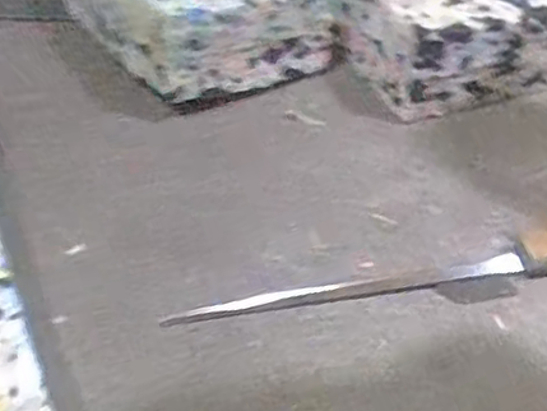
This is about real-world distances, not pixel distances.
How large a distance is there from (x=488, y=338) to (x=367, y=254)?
10.5 centimetres

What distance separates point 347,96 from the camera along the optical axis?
26.62 inches

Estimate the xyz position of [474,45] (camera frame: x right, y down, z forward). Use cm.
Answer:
(17.2, -13.7, 62.3)

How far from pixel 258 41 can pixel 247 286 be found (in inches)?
9.07

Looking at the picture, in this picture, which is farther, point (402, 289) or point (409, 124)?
point (409, 124)

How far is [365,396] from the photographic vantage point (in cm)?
44.6

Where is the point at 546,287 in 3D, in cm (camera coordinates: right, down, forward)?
(19.4, 5.8, 51.5)

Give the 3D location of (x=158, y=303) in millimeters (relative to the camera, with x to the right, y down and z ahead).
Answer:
(-75, 64, 492)

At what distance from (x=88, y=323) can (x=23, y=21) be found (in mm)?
385

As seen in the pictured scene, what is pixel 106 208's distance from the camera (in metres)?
0.544

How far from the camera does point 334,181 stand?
1.929ft

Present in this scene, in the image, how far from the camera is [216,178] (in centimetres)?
57.8

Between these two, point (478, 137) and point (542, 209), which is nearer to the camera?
point (542, 209)

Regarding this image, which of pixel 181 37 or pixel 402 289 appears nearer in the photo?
pixel 402 289

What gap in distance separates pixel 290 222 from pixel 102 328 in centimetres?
15.7

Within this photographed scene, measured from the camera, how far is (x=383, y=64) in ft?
2.167

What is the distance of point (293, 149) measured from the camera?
0.616 metres

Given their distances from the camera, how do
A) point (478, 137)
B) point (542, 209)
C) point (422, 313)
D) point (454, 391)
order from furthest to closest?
point (478, 137) > point (542, 209) > point (422, 313) > point (454, 391)

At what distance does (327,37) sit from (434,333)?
313 mm

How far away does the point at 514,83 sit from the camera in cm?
67.8

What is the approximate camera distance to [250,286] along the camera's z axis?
50.5cm

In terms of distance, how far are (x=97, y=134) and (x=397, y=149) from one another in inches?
9.73

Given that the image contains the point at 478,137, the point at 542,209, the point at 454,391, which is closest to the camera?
the point at 454,391
